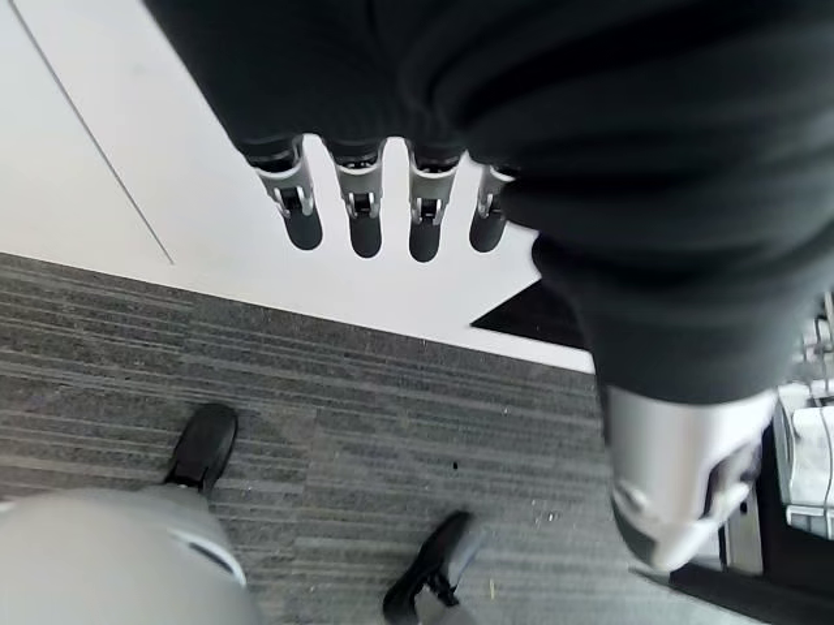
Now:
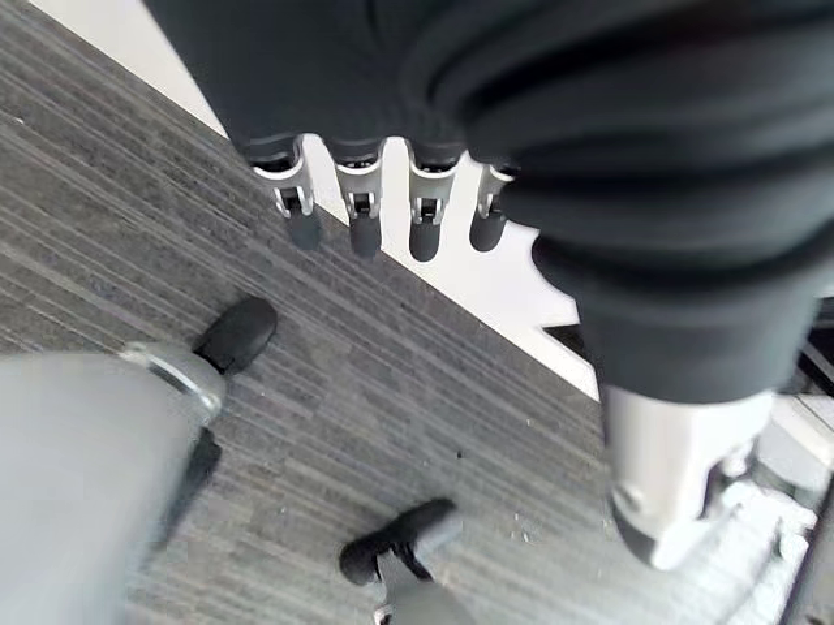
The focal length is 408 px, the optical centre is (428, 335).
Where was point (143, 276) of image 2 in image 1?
[100, 428]
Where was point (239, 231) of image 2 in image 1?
[170, 351]
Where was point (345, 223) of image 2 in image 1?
[266, 305]
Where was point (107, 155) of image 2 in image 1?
[27, 335]
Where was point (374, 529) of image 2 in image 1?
[405, 570]
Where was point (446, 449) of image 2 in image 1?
[440, 466]
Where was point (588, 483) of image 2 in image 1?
[585, 443]
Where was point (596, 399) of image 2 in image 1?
[558, 363]
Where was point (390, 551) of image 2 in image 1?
[424, 586]
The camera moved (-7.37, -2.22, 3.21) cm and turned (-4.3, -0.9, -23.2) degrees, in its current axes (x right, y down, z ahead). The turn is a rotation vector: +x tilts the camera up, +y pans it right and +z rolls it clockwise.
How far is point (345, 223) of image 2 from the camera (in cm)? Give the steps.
Same point in image 1: (266, 305)
Lens distortion: small
Without the rotation = (266, 305) rotated by (4.3, 0.9, 23.2) degrees = (302, 214)
Parallax in x = 302 - 345 = -43 px
Pixels from centre = 302 - 428 = -126 px
Depth = (focal length × move right - pixels from centre × move ahead) / parallax = (408 × (-7.37) - (-126) × 3.21) / (-43) = (-3006.96 - (-404.46)) / (-43) = -2602.5 / (-43) = 60.5 cm
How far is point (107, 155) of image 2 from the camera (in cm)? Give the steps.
Same point in image 1: (27, 335)
Lens distortion: small
Without the rotation = (27, 335) rotated by (4.3, 0.9, 23.2) degrees = (71, 148)
Parallax in x = 71 - 107 = -36 px
Pixels from centre = 71 - 428 = -357 px
Depth = (focal length × move right - pixels from centre × move ahead) / parallax = (408 × (-7.37) - (-357) × 3.21) / (-36) = (-3006.96 - (-1145.97)) / (-36) = -1860.99 / (-36) = 51.7 cm
